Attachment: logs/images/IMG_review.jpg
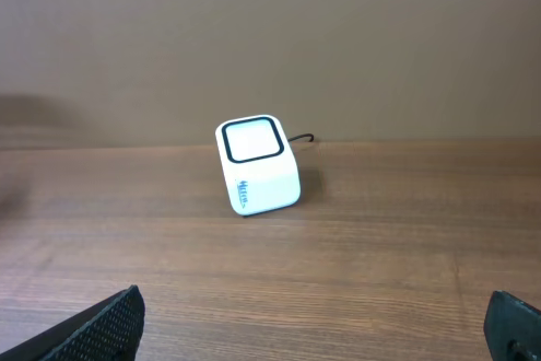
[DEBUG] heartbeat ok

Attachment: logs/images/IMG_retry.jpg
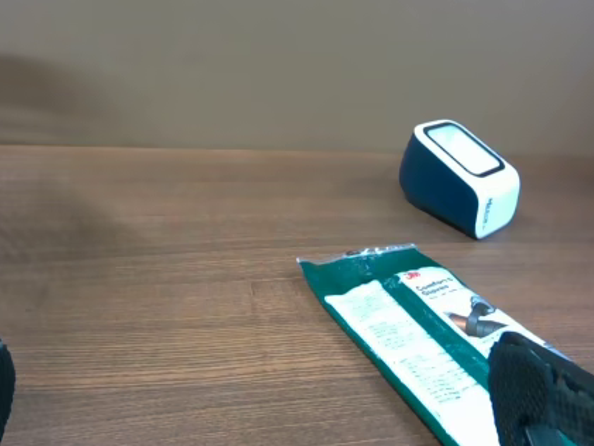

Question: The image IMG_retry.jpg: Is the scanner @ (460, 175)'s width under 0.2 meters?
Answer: yes

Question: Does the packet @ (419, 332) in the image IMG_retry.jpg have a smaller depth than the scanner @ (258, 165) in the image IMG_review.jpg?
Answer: yes

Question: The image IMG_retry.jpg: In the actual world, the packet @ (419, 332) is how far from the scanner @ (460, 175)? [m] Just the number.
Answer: 0.202

